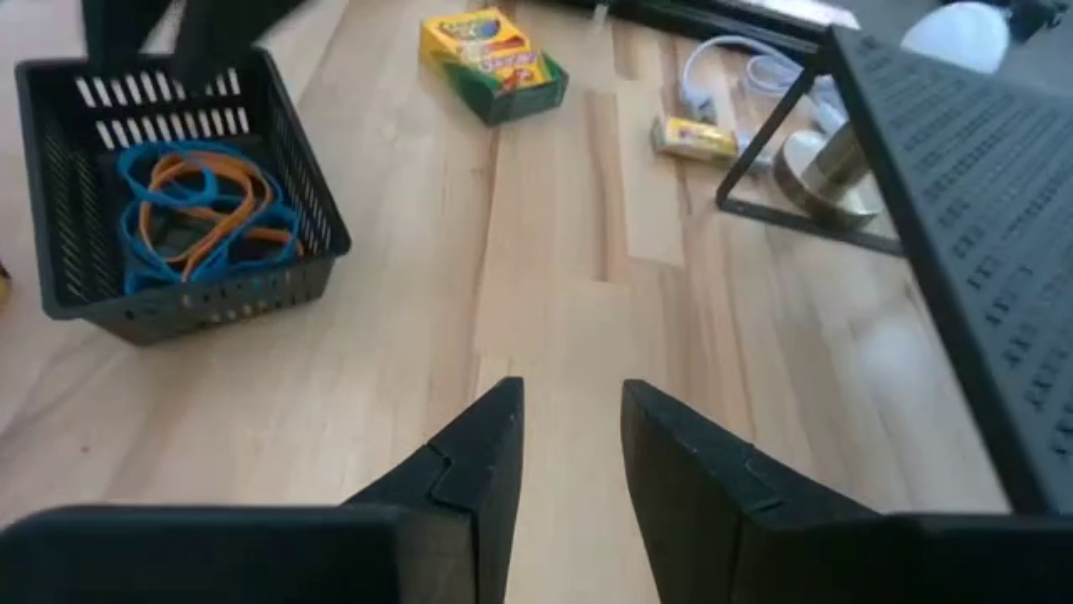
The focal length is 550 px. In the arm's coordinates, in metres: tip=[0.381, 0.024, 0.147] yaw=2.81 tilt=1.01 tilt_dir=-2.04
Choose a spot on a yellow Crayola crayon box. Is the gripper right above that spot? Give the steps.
Yellow Crayola crayon box: at (505, 76)
Where the gripper would land: (474, 562)
Error right in the image ≈ -0.004 m
Error up in the image ≈ 0.315 m
Image right, in the arm's axes = (cos(yaw), sin(yaw)) = (cos(2.81), sin(2.81)) = (-0.946, 0.326)
Image up, in the arm's axes = (-sin(yaw), cos(yaw)) = (-0.326, -0.946)
Move = error right × image right + error up × image up = -0.004 × (-0.946, 0.326) + 0.315 × (-0.326, -0.946) = (-0.099, -0.299) m
Goal = tip + move = (0.381, 0.024) + (-0.099, -0.299) = (0.282, -0.275) m
Distance to move = √((-0.099)² + (-0.299)²) = 0.315 m
Lined up (within 0.02 m)? 0.315 ≥ 0.02, so no
